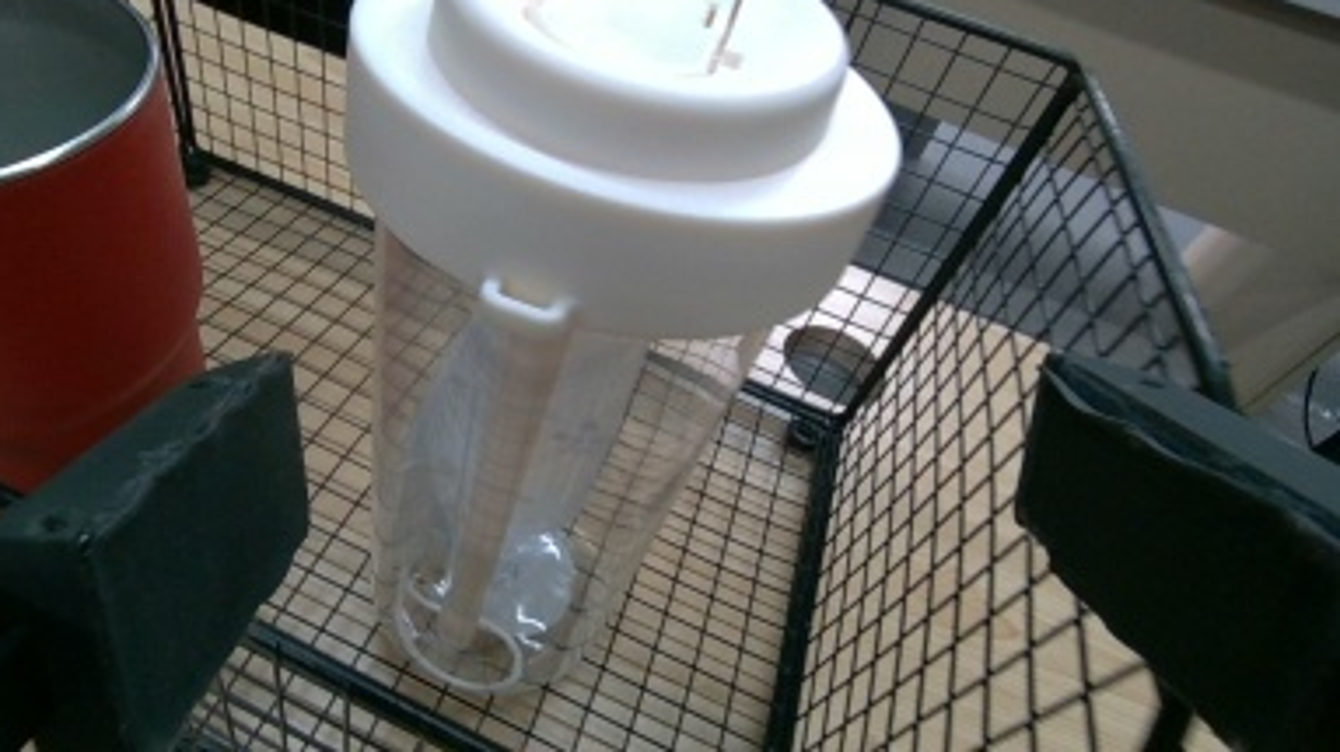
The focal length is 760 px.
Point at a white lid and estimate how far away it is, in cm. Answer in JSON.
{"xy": [628, 106], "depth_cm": 8.8}
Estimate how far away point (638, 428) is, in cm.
12.6
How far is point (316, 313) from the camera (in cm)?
30.4
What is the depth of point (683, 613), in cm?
24.3
